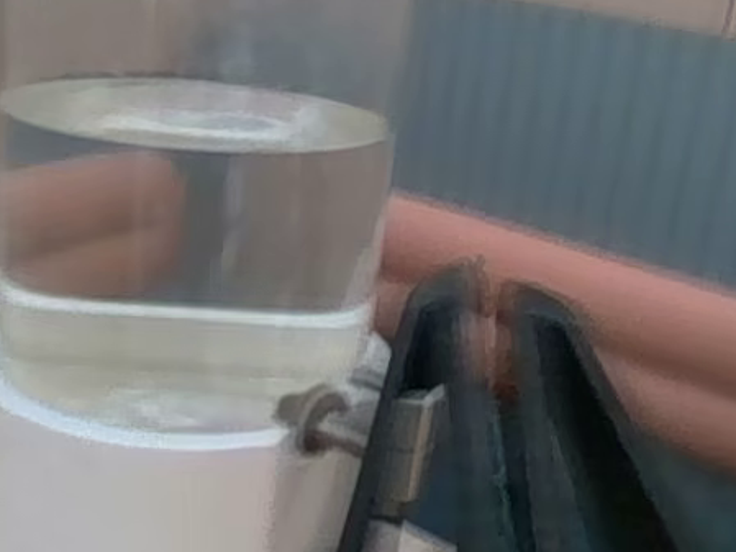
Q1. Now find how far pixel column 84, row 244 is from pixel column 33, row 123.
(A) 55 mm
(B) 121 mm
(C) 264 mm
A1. A

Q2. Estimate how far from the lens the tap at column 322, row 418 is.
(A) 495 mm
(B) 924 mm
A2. A

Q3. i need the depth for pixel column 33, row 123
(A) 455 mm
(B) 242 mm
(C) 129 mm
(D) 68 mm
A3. A

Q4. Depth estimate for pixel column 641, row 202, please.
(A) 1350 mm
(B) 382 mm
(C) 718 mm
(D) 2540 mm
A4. A

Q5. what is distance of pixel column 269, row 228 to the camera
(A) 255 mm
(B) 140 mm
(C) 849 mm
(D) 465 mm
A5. D

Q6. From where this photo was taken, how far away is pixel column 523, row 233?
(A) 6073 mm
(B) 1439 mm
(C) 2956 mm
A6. B

